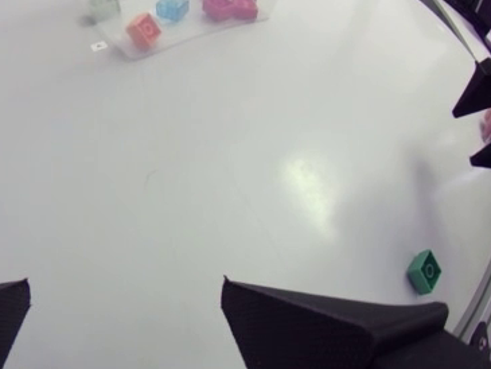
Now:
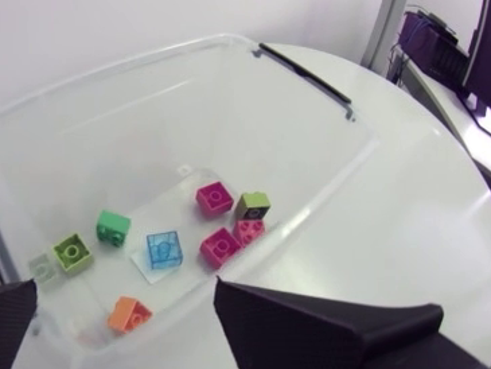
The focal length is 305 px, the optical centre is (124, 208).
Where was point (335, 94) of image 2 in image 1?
out of view
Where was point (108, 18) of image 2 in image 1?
out of view
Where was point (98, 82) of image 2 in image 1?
out of view
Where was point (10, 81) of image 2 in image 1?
out of view
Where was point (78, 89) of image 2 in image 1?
out of view
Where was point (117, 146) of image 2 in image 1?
out of view
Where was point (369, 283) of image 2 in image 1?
[357, 66]
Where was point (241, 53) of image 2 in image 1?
out of view
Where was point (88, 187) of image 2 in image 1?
out of view
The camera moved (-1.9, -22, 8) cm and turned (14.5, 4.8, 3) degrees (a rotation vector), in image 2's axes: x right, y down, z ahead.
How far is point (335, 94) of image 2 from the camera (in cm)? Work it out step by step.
Match in image 1: out of view, so can't triangulate
Depth by eye ≈ 19.9 cm
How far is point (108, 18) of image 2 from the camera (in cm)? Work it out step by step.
Match in image 1: out of view, so can't triangulate
Depth by eye ≈ 44.7 cm
